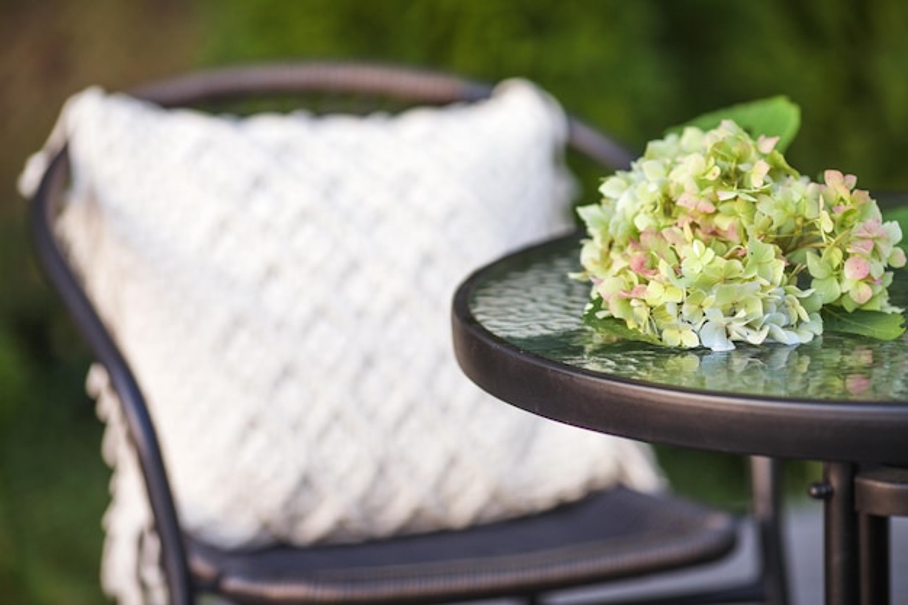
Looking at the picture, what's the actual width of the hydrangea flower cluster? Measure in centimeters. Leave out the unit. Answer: 18
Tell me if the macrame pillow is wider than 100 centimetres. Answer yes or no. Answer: No
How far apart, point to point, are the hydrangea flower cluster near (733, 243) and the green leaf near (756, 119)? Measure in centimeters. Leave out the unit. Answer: 19
